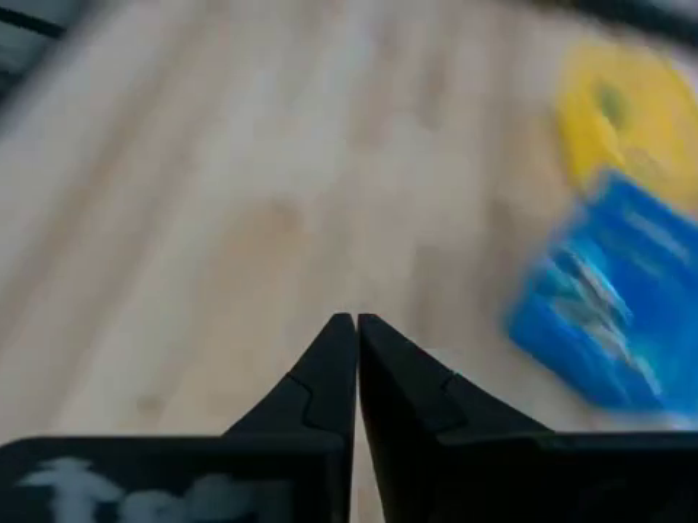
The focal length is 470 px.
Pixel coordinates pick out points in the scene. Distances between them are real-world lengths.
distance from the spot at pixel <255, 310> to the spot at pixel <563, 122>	33.0 centimetres
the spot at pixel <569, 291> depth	32.6 centimetres
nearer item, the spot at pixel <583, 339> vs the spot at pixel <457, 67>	the spot at pixel <583, 339>
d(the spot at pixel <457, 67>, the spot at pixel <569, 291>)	26.5 centimetres
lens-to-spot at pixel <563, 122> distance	43.8 centimetres
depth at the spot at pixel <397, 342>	9.0 centimetres
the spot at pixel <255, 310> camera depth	29.5 centimetres
